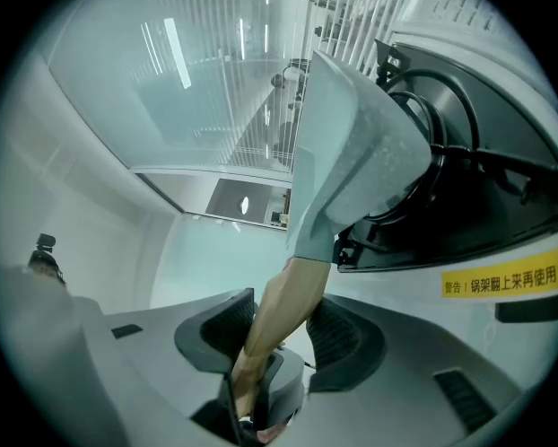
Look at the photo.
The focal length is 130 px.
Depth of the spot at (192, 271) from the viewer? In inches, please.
58.0 in

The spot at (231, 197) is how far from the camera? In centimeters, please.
201.3 cm

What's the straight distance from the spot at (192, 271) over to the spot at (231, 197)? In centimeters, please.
119.5 cm

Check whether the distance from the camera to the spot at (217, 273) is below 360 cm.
yes

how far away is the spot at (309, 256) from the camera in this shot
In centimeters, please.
6.9 cm

